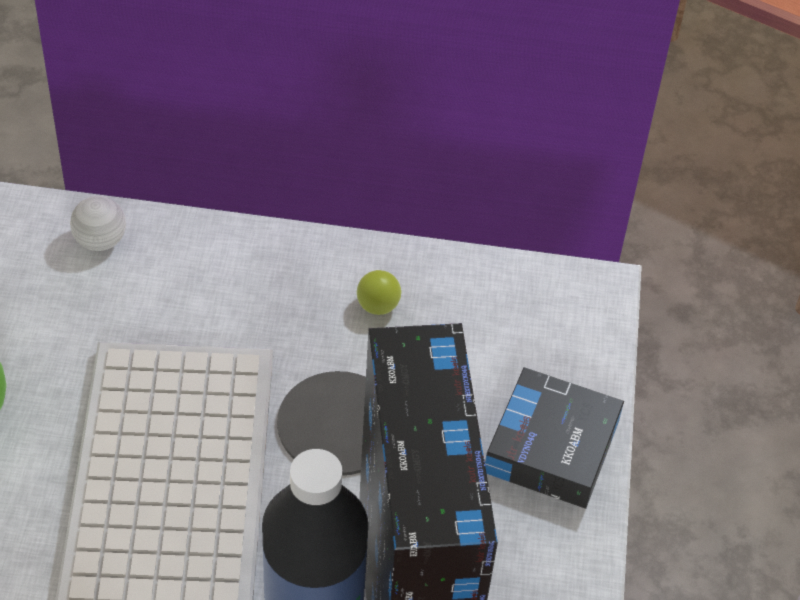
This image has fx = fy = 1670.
the camera and the box located at 553,437 less than 95 centimeters apart? Reply YES or NO.
Answer:
NO
Find the distance between the point at 504,414 and the camera. [centimeters] Roughly is fine.
Answer:
120 centimeters
distance from the point at 504,414 to the ball located at 98,223? [centimeters] Roughly is fine.
Answer:
35 centimeters
If I'm looking through this camera, how far away is the ball located at 98,223? [centimeters] Roughly is fine.
Answer:
128 centimeters
camera to the point at 391,288 distance pls
[centimeters] Roughly is fine.
Answer:
126 centimeters
Between the point at 439,234 and the point at 123,506, what's the distance? [centimeters] Roughly is fine.
Answer:
61 centimeters
Please report the distance between the lens and the point at 228,135. [centimeters] Roughly is fine.
Answer:
161 centimeters
